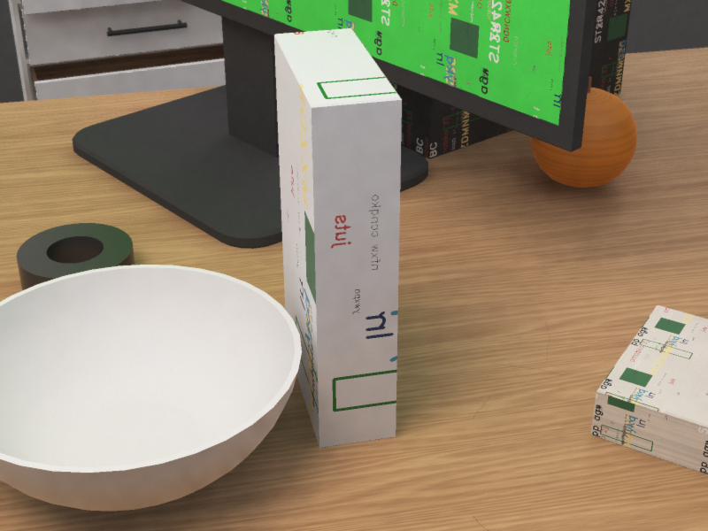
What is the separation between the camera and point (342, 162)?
1.493 feet

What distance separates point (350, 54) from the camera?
19.31 inches

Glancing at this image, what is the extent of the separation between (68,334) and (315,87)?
191 mm

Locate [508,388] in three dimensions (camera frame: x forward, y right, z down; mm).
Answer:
(565, 77, 61)

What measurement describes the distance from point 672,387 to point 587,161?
0.237 meters

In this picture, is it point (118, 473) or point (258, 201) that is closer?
point (118, 473)

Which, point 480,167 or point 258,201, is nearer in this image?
point 258,201

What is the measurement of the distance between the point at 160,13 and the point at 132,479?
2.118 meters

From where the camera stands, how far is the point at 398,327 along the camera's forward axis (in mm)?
614

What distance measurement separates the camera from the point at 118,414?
54.1 centimetres

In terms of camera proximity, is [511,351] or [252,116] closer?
[511,351]

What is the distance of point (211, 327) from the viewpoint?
0.561 metres

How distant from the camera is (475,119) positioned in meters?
0.812

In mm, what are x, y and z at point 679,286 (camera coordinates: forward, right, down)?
(649, 186, 12)

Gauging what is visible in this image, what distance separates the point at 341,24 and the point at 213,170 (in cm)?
15.2

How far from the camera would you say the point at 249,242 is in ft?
2.248

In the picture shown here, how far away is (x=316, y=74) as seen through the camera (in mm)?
469
